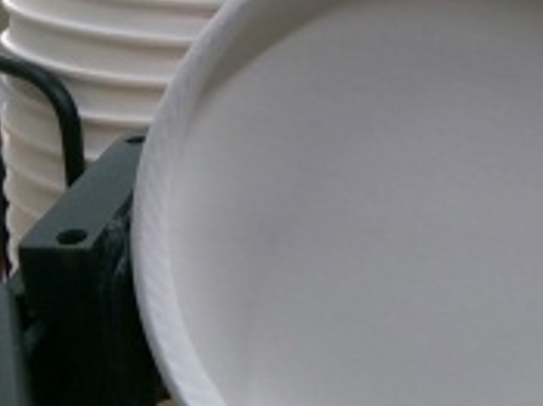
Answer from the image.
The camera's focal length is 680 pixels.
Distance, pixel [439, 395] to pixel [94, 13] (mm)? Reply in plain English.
They're about 177 mm apart.
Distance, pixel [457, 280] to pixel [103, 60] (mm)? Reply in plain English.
They're about 171 mm apart.
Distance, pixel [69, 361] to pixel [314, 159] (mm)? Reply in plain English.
They're about 36 mm apart.
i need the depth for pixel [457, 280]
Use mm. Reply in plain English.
Estimated at 81 mm.
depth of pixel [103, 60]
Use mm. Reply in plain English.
Estimated at 223 mm.
